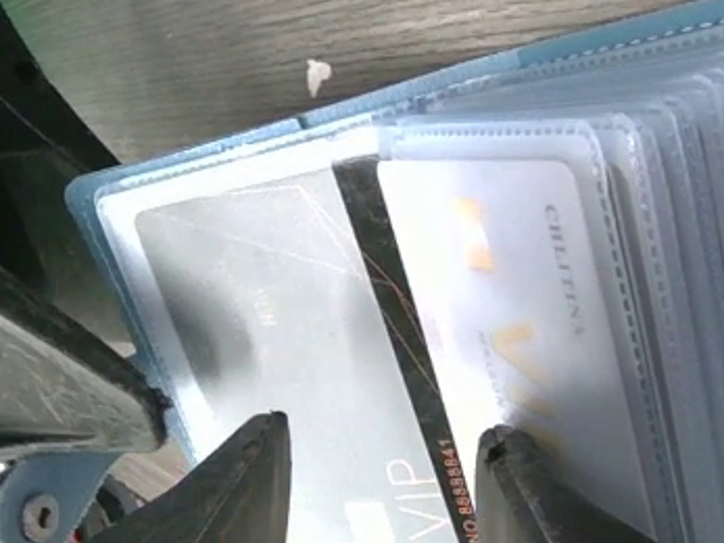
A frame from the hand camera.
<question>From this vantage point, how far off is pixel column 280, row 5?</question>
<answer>Approximately 19.5 cm.</answer>
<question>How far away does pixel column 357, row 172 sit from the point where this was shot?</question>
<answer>The camera is 14.9 cm from pixel column 357, row 172.</answer>
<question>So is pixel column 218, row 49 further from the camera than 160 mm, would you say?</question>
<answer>Yes.</answer>
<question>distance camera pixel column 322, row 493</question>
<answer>It's 18.2 cm away.</answer>
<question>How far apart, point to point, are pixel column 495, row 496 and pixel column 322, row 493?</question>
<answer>My estimate is 7.7 cm.</answer>
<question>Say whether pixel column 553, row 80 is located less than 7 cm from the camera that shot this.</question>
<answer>No.</answer>
